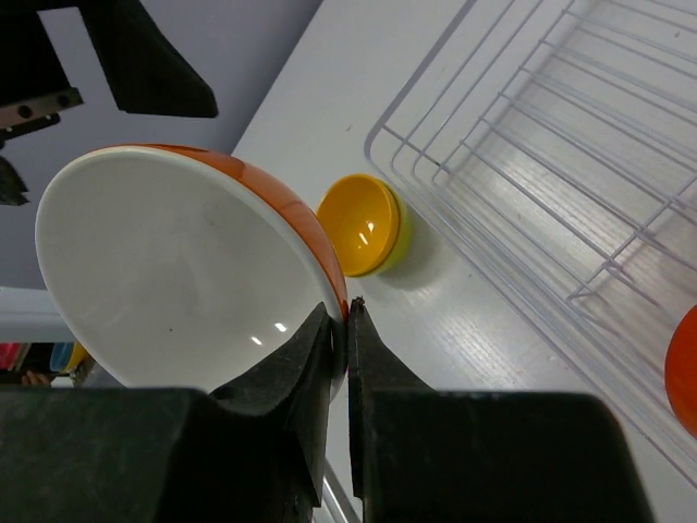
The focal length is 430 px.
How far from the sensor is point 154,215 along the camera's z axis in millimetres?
162

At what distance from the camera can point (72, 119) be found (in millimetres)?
647

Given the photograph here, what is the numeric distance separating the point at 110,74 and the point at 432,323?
355 mm

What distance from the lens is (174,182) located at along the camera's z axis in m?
0.152

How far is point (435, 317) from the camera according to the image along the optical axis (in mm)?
455

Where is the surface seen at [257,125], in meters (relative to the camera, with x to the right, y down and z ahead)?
(-0.172, -0.230, 0.736)

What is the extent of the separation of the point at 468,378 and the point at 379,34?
463mm

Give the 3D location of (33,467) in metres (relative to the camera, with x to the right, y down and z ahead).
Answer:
(-0.024, 0.015, 0.031)

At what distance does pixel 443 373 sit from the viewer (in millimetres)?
439

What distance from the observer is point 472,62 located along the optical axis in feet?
1.580

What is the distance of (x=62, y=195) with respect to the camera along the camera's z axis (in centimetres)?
13.7

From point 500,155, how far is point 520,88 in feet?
0.235

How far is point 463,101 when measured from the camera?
1.574 ft

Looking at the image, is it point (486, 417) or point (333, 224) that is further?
point (333, 224)

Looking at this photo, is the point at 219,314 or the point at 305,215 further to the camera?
the point at 219,314

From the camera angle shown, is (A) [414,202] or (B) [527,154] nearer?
(B) [527,154]

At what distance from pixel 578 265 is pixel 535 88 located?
18.6 cm

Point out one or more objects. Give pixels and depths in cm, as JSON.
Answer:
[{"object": "yellow bowl", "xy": [365, 223], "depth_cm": 49.6}, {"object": "rack", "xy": [545, 163], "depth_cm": 40.6}]
